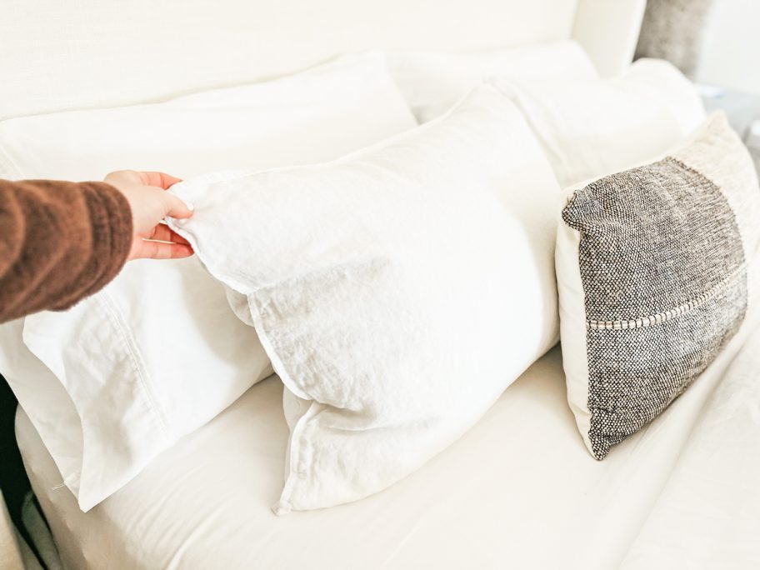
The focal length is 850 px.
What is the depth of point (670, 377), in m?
1.16
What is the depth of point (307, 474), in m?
1.02
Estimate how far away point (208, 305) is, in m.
1.10
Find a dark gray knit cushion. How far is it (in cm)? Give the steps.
Pixel: (652, 290)
Opposite edges: (602, 457), (670, 157)
Apparent size = sqrt((670 - 602)^2 + (457 - 157)^2) = 308 px
Real size: about 40.9 cm
Depth = focal length * real size / apparent size = 850 * 40.9 / 308 = 112.9 cm
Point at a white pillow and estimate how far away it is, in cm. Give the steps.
Pixel: (390, 289)
Opposite edges: (277, 509), (507, 99)
Apparent size = sqrt((507 - 277)^2 + (509 - 99)^2) = 470 px
Real size: about 56.7 cm
Depth = focal length * real size / apparent size = 850 * 56.7 / 470 = 102.5 cm
